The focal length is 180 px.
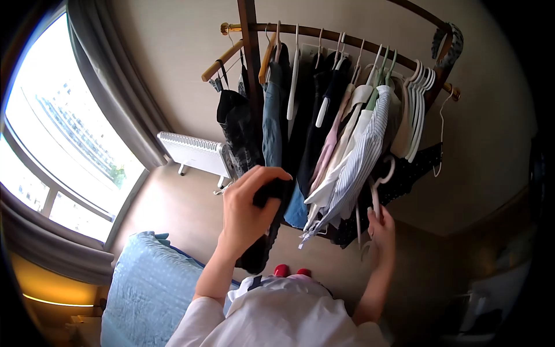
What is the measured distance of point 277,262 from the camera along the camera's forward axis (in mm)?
1286

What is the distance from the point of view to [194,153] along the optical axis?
4.708 ft

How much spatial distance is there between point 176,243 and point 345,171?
1592mm

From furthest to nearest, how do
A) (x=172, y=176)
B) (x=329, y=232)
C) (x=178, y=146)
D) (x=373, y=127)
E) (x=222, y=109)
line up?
(x=172, y=176), (x=178, y=146), (x=329, y=232), (x=222, y=109), (x=373, y=127)

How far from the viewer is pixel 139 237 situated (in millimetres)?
874

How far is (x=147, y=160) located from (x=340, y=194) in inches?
75.58

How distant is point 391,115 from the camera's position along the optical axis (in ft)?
1.28

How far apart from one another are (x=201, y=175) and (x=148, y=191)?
674mm

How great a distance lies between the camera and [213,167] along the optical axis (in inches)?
59.02

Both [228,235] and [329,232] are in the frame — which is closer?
[228,235]

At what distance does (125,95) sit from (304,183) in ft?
5.15

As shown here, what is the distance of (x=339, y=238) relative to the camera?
112.7 cm

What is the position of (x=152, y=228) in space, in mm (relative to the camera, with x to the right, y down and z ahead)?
(-1175, 504, 1453)

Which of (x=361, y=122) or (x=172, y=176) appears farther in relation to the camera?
(x=172, y=176)

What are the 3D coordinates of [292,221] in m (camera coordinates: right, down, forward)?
(0.117, 0.227, 0.906)

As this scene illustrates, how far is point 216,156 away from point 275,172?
1229 millimetres

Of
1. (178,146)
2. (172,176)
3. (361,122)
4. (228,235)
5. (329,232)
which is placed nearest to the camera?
(228,235)

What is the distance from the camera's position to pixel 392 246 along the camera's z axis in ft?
0.97

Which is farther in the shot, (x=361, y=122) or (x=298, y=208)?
(x=298, y=208)

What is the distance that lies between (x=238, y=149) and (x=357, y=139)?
0.54 meters

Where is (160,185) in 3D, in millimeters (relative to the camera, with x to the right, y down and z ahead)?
(-1189, 75, 1671)

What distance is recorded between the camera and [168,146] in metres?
1.48

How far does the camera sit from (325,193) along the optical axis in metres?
0.57
